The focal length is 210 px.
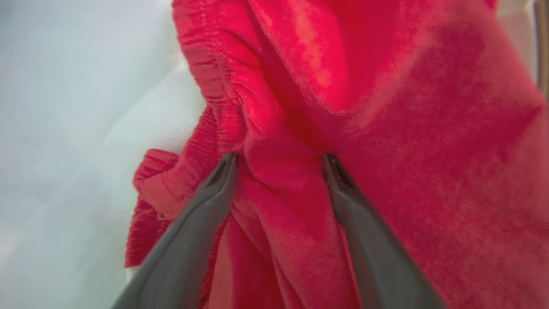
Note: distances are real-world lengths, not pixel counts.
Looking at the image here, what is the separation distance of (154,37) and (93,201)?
0.324 feet

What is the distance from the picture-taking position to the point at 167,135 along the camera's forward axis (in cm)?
12.3

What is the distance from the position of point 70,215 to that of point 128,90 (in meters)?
0.08

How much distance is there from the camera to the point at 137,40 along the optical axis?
0.11 metres

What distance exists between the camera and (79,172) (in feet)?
0.36

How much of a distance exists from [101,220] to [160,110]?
7.2cm

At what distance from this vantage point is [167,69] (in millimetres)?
118

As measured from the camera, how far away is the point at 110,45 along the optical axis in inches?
4.19

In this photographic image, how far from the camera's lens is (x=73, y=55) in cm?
10.1

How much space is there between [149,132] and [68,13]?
0.07m

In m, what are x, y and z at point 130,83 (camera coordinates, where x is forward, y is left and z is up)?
(0.113, 0.081, 0.036)

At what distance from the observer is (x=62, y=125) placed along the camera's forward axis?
104 mm

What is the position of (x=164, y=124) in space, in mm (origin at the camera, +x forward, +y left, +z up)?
(122, 66, 14)

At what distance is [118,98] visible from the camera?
11.2 centimetres

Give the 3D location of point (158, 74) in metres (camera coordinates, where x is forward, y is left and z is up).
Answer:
(0.117, 0.067, 0.042)

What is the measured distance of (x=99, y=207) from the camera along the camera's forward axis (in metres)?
0.12

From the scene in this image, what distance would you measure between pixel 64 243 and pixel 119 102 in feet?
0.28

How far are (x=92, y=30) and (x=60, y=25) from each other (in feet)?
0.05
